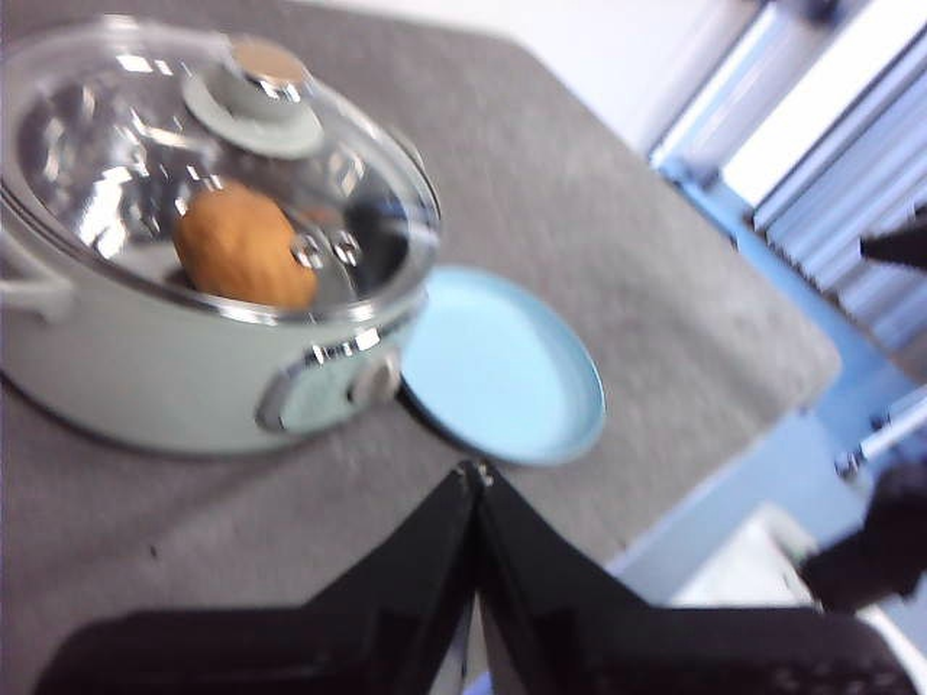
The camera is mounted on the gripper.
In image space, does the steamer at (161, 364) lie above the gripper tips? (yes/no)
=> yes
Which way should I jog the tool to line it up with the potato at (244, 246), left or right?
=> left
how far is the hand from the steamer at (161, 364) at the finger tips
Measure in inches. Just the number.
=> 8.6
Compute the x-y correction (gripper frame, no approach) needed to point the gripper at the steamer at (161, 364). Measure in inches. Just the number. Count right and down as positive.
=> [-5.6, 1.6]
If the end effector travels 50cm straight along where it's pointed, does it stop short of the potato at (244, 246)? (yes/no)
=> no
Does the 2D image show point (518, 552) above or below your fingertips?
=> below
